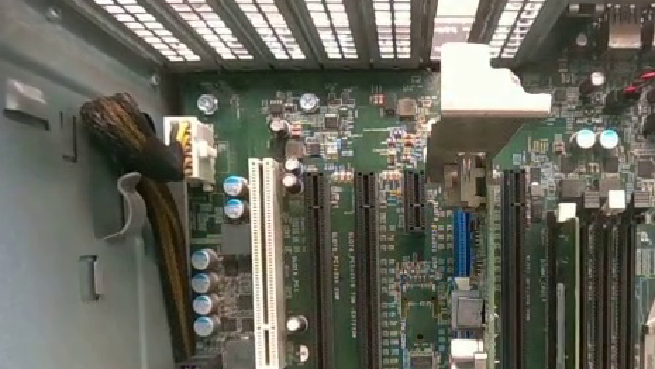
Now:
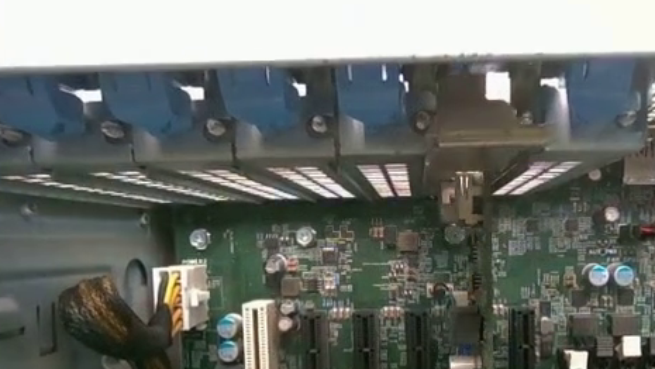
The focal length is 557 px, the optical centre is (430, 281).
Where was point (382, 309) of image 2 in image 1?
[381, 173]
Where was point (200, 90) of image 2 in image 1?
out of view
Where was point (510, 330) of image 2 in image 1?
[503, 191]
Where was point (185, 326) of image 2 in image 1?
[194, 173]
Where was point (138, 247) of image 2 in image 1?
[149, 101]
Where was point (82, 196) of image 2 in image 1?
[102, 18]
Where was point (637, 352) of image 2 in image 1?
[622, 205]
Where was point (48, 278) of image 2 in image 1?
[70, 90]
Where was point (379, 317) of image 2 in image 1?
[379, 181]
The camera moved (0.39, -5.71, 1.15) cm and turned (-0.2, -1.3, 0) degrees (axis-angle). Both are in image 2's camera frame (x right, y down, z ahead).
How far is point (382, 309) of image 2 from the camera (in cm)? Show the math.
Same point in image 1: (381, 173)
Lens distortion: small
With the camera's turn undone = (381, 173) rotated by (0.2, 1.3, 0) degrees = (394, 171)
Shift in y = 171 − 309 = -138 px
Pixels from centre = 171 − 281 = -110 px
Depth = (focal length × move down − pixels from centre × move ahead) ÷ shift = (557 × (-5.71) − (-110) × 1.15) ÷ (-138) = (-3180.47 − (-126.5)) ÷ (-138) = -3053.97 ÷ (-138) = 22.1 cm
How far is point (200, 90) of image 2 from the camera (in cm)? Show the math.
Same point in image 1: out of view, so can't triangulate
Estimated depth ≈ 10.6 cm
